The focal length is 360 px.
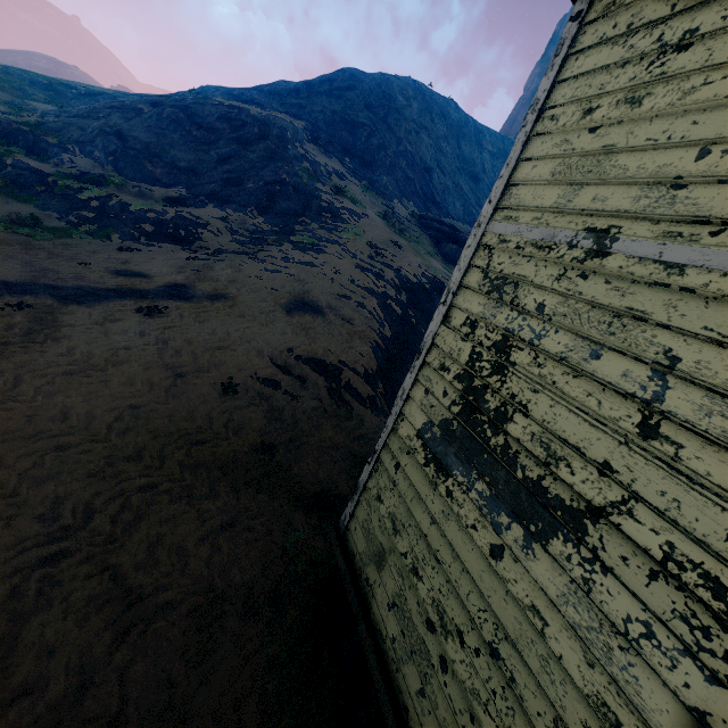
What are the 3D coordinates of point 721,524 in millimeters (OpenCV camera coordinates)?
(1612, 725, 1641)

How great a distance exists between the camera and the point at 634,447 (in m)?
2.01

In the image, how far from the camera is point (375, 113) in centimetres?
3666

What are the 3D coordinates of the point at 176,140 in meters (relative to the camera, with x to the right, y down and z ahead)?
(-13.06, -15.60, 25.41)

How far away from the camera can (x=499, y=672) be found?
2.42 meters

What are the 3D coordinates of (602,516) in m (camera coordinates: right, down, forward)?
(1.37, 0.88, 2.09)

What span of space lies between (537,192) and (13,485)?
273 inches

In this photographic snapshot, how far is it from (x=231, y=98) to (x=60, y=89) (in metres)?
17.2

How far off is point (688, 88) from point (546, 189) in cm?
95

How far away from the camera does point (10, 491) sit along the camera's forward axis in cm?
465

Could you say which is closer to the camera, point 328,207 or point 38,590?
point 38,590

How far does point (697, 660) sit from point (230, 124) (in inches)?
1260

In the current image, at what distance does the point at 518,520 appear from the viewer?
2555 millimetres

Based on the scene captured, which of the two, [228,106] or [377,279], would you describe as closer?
[377,279]

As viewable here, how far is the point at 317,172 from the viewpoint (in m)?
25.5

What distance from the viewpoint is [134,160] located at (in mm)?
24328

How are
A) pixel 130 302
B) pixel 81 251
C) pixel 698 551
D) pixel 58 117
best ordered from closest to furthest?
pixel 698 551 → pixel 130 302 → pixel 81 251 → pixel 58 117

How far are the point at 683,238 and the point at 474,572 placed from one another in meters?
2.57

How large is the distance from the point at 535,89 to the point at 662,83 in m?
91.0

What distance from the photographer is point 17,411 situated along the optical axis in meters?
5.71

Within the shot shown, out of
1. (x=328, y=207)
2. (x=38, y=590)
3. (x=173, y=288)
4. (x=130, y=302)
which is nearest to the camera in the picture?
(x=38, y=590)

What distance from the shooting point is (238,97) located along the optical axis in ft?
122

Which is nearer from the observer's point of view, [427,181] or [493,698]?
[493,698]
